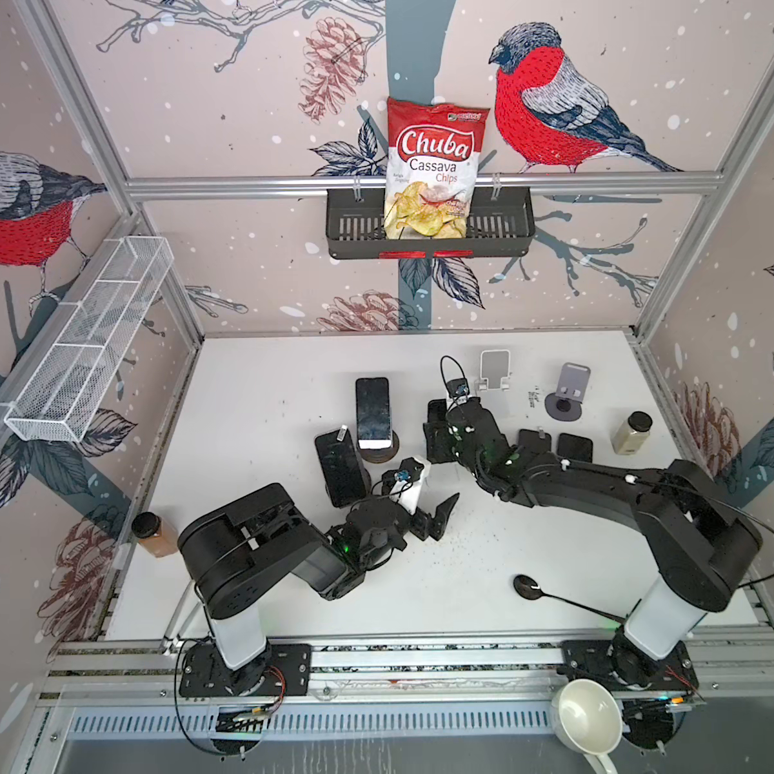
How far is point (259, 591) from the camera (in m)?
0.483
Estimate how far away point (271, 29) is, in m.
0.781
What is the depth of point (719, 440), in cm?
98.8
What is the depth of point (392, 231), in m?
0.902
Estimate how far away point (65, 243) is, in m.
0.819
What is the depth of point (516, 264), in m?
1.142
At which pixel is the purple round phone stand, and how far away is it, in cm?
(573, 382), 102.5 cm
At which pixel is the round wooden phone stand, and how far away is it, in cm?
(383, 454), 98.1 cm
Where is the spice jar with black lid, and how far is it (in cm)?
(631, 435), 94.5 cm
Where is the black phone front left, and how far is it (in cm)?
(342, 472), 89.7 cm
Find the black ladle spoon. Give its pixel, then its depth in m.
(527, 587), 0.812 m
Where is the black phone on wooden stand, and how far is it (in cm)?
(373, 395), 96.2 cm
